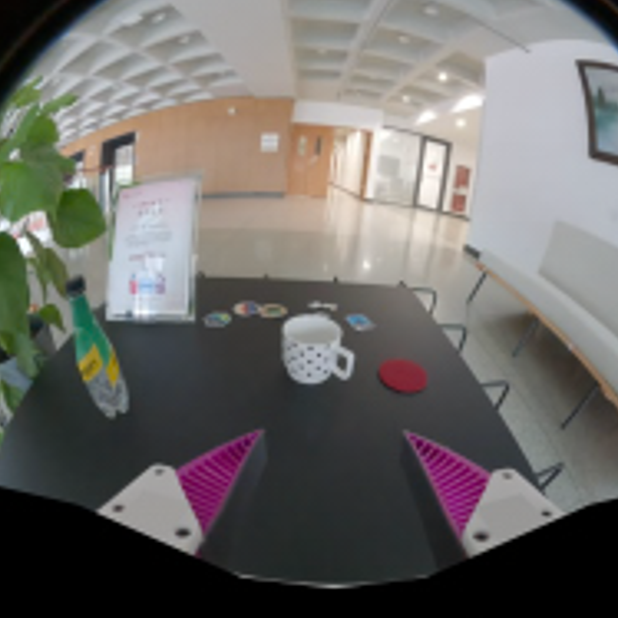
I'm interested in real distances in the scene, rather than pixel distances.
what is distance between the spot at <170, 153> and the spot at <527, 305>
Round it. Just about 8.4 meters.
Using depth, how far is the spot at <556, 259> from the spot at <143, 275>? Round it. I'd say 2.3 meters.
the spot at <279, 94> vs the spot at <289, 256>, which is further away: It would be the spot at <279, 94>.
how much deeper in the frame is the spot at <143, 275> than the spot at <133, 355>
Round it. Around 0.1 meters, I think.
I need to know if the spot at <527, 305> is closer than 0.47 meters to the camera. no
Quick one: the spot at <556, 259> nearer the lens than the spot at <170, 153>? yes
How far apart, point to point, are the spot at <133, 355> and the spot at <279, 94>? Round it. 7.4 meters
